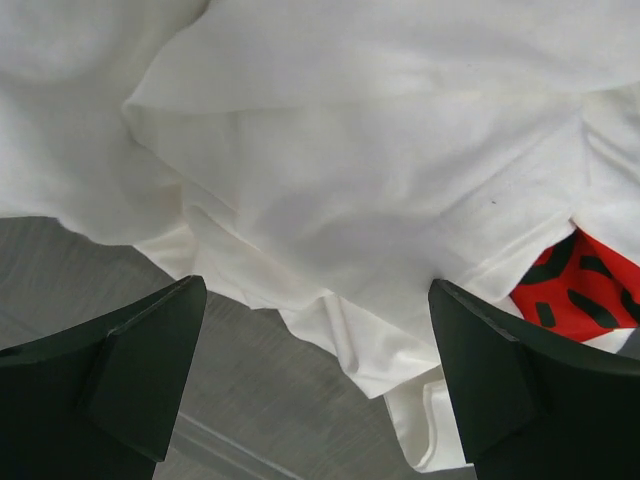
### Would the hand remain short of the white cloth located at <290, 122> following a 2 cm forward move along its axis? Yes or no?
Yes.

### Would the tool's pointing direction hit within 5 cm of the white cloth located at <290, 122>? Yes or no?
Yes.

